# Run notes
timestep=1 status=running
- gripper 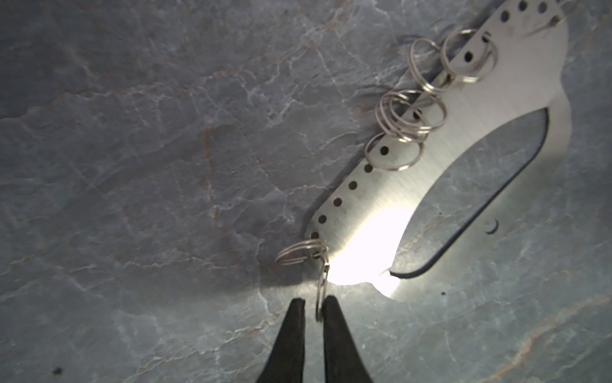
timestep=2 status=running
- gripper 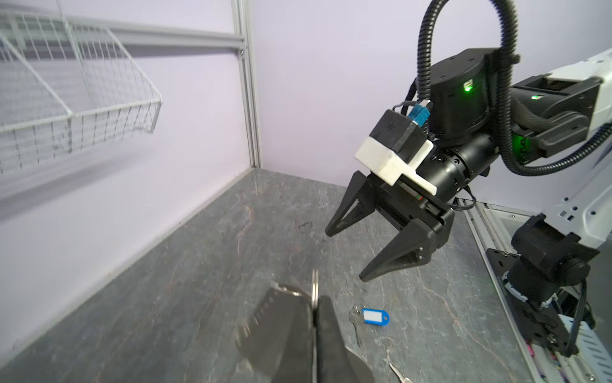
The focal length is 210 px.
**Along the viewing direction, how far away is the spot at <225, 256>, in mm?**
Estimated at 466 mm.

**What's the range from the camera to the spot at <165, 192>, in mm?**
It's about 531 mm away.

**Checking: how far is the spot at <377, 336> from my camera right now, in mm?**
That's 345 mm.

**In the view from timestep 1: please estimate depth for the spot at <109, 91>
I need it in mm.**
85 mm, roughly.

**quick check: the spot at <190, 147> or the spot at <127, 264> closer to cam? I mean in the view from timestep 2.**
The spot at <127, 264> is in front.

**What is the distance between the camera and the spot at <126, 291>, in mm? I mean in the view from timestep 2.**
Its depth is about 395 mm.

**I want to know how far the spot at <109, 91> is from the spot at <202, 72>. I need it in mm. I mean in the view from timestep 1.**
They're about 37 mm apart.

